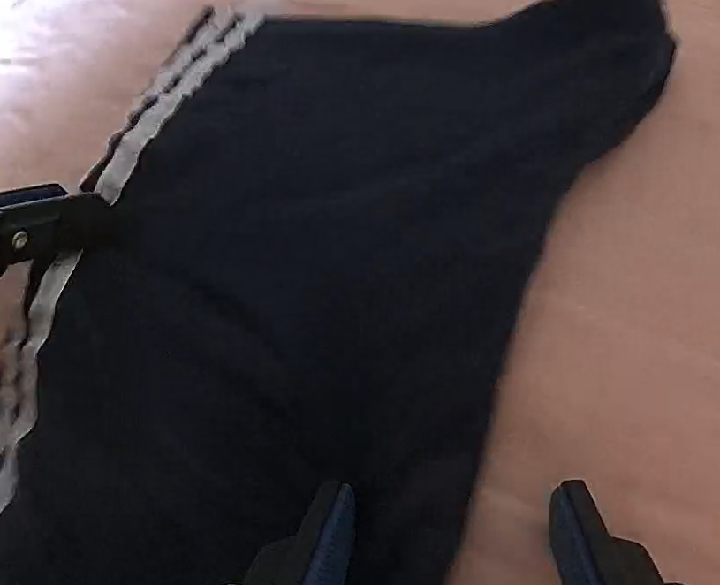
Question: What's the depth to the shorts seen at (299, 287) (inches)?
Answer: Roughly 6.8 in from the viewpoint.

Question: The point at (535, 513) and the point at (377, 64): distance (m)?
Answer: Around 0.190 m.

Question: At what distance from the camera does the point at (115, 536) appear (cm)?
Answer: About 14.8 cm from the camera.

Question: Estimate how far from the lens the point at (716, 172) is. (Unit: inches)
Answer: I'd say 6.6 in.

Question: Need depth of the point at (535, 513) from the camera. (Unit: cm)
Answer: Around 12.7 cm.

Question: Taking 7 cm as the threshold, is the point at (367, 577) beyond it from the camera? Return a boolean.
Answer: True

